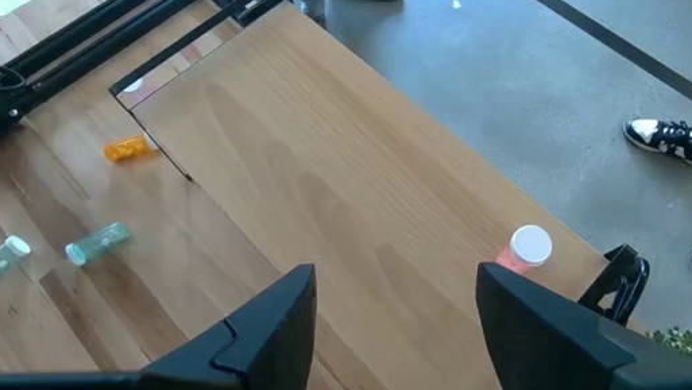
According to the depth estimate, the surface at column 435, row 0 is 177.3 centimetres from the camera.
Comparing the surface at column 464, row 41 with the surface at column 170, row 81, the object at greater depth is the surface at column 464, row 41.
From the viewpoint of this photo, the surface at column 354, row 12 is 176.3 centimetres away.
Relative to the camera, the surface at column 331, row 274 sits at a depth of 34.8 centimetres.
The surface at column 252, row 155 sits 39.2 centimetres from the camera.
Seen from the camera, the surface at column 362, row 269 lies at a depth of 34.8 centimetres.
